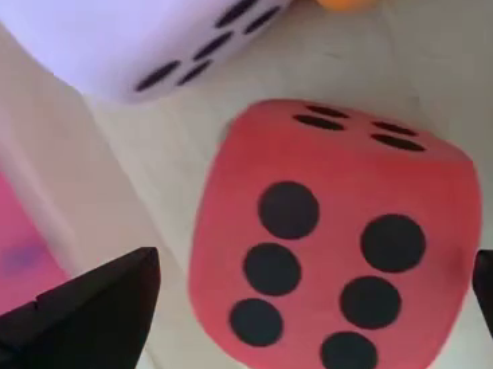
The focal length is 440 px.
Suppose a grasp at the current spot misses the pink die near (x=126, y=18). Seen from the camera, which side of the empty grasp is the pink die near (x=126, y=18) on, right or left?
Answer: left
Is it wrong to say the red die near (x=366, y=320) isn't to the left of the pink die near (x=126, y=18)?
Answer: no
